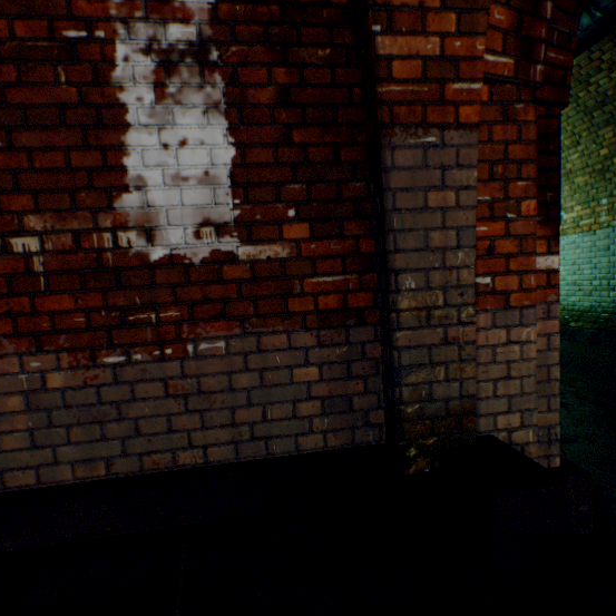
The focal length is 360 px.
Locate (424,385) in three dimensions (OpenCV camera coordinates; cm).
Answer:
(58, 39, 175)

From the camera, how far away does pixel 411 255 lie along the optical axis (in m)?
1.69

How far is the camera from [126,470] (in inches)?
68.8

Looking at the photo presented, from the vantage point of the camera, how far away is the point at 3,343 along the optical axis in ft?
5.38

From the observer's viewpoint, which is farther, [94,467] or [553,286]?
[553,286]

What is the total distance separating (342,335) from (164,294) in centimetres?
91

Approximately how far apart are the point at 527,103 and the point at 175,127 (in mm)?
1738

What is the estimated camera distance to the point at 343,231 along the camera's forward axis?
72.4 inches

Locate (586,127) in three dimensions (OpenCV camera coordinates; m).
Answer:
(4.28, -2.76, 5.61)

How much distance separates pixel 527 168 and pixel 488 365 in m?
1.03

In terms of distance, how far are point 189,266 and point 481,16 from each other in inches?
68.2

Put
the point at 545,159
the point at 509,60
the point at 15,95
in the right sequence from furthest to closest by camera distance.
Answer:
the point at 545,159 > the point at 509,60 > the point at 15,95

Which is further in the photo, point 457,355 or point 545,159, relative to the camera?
point 545,159

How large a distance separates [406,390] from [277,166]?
1.27 m

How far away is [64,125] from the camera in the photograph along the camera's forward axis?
163 cm

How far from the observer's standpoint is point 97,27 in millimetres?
1631

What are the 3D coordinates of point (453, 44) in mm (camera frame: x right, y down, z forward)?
(646, -1167, 1626)

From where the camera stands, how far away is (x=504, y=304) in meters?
1.88

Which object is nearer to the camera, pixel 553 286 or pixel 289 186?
pixel 289 186

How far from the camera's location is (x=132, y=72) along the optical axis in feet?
5.45

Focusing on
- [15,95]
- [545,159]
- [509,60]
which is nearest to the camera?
[15,95]

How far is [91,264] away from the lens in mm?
1677

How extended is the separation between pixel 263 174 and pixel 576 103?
20.1ft
